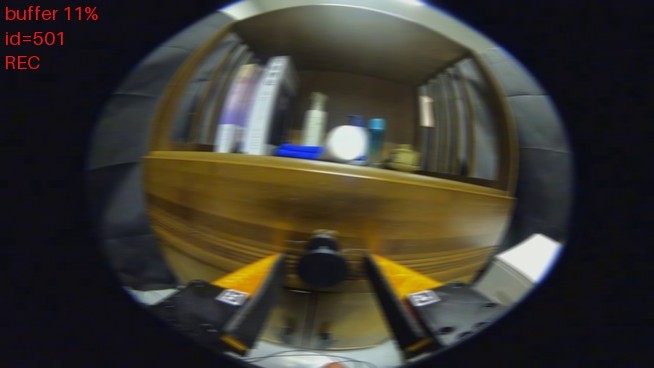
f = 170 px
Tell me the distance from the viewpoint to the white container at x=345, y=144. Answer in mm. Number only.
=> 146
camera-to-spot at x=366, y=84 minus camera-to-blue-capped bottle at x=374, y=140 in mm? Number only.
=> 62
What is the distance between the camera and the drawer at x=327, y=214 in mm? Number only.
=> 131
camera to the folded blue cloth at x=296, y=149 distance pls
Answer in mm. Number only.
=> 311
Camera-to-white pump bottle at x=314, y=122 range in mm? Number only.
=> 360
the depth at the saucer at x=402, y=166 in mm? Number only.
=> 390
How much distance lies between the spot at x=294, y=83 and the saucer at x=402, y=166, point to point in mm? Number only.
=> 387
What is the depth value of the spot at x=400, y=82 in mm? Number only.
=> 425
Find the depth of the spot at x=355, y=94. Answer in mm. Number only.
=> 447
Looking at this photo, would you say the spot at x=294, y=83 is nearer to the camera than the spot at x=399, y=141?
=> yes
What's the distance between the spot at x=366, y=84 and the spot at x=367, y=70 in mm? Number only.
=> 59
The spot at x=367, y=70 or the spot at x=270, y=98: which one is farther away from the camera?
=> spot at x=367, y=70
